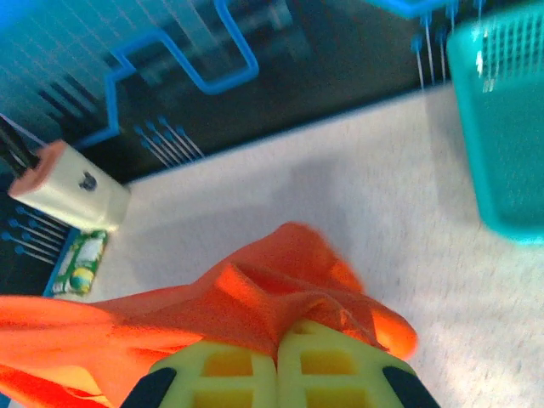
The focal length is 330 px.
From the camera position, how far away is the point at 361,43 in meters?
0.550

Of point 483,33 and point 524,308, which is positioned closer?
point 524,308

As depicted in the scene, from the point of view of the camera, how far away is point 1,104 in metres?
0.723

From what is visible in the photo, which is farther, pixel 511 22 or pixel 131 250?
pixel 131 250

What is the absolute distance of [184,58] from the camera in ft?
1.958

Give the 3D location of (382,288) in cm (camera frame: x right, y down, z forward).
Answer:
(15.1, 11.2, 45.6)

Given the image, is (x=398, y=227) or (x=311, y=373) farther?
(x=398, y=227)

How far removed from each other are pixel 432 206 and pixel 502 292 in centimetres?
14.5

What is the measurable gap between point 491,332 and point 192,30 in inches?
24.02

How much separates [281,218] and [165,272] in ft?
0.863

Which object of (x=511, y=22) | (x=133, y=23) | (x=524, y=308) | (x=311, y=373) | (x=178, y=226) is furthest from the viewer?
(x=178, y=226)

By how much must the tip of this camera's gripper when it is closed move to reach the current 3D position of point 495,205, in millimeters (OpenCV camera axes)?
(237, -37, 260)

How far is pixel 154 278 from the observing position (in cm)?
67.0

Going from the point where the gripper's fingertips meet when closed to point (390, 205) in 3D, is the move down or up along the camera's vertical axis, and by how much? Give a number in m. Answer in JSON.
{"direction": "up", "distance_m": 0.038}

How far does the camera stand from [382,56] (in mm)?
566

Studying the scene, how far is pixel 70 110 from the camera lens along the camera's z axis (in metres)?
0.724

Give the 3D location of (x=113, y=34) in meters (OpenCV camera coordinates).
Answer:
(-0.276, -0.299, 0.568)

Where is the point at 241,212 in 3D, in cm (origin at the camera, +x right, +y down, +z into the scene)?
(-6.1, 1.1, 65.0)

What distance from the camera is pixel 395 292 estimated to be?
446 millimetres

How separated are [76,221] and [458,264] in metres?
0.790

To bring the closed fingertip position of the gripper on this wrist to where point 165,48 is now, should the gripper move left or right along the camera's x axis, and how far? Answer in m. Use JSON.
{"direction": "left", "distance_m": 0.192}

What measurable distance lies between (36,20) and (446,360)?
799mm

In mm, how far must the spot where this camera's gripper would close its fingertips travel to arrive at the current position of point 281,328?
15

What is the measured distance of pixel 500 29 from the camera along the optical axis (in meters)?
0.470

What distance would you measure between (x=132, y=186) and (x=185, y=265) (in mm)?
356

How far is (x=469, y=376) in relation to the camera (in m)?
0.365

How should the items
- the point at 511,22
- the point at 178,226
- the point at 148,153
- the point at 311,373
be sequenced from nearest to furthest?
the point at 311,373 < the point at 511,22 < the point at 178,226 < the point at 148,153
